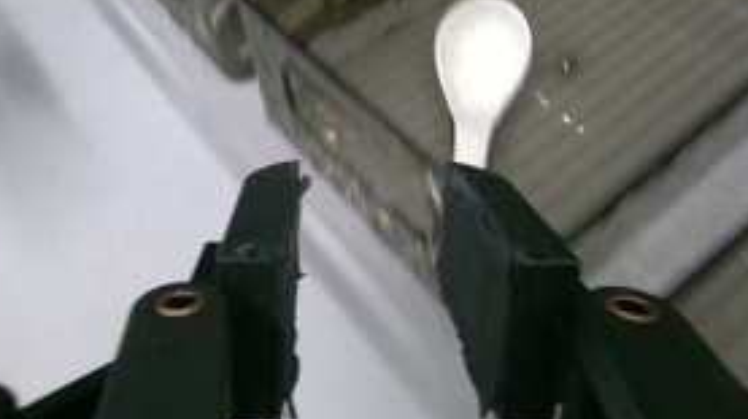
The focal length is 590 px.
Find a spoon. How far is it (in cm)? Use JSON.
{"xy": [482, 31], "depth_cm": 26.9}
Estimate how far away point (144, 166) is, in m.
0.273
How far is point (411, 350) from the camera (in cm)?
21.0
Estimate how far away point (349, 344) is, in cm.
21.4
